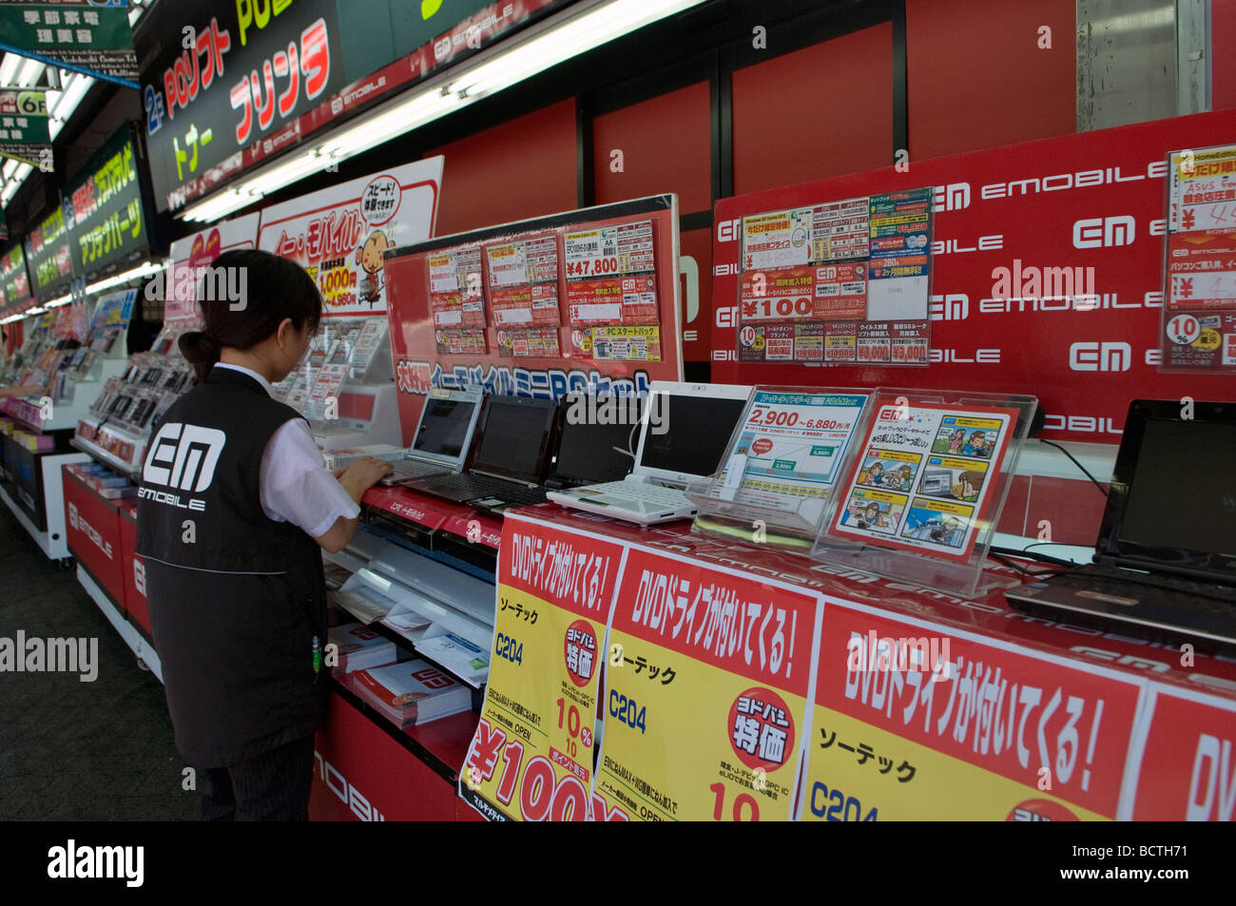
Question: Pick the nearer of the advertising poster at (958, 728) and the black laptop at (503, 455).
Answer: The advertising poster.

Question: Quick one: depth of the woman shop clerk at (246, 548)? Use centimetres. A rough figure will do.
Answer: About 150 centimetres.

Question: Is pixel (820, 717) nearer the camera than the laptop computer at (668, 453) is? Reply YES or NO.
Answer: YES.

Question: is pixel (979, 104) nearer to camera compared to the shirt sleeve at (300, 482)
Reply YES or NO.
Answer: NO.

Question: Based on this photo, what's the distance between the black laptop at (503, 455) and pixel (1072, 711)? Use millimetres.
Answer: About 1264 millimetres.

